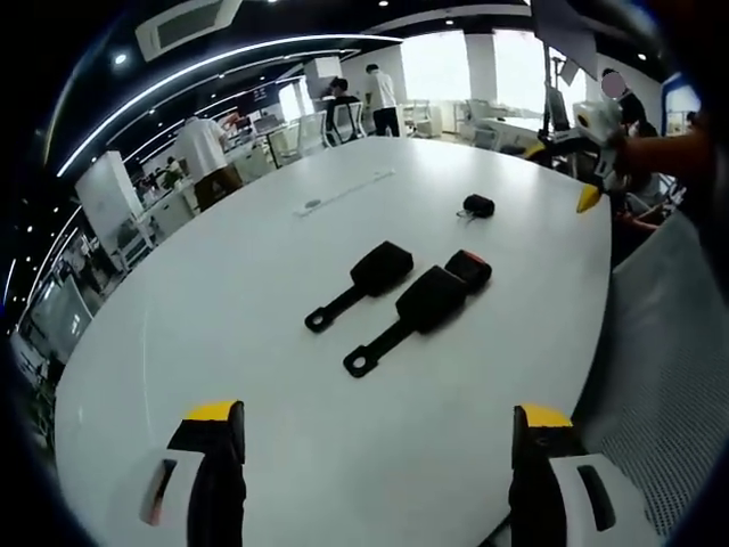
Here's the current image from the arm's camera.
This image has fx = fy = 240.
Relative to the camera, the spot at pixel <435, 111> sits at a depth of 147.1 inches.
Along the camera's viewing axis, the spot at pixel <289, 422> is 8.1 inches out.
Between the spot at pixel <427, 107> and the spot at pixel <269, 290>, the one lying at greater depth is the spot at pixel <427, 107>.
